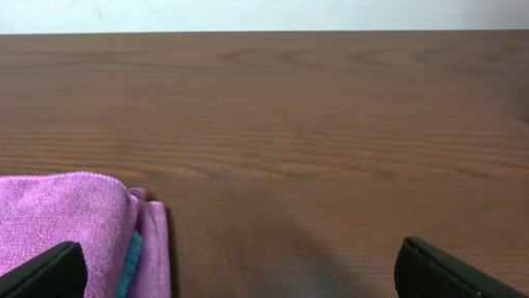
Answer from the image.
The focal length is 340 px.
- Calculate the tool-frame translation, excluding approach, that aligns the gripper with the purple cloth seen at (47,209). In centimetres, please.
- left 10.7 centimetres / down 5.1 centimetres
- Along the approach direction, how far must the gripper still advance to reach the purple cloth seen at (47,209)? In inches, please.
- 3.3 inches
